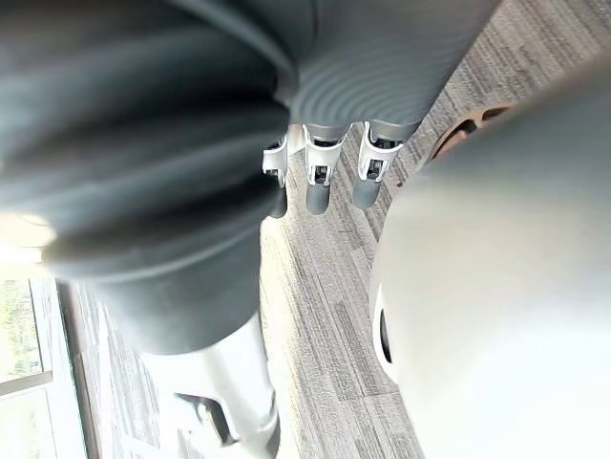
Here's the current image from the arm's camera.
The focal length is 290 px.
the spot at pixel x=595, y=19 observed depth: 39.6cm
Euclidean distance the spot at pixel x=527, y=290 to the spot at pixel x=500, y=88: 52.6cm
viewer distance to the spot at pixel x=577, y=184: 8.2cm
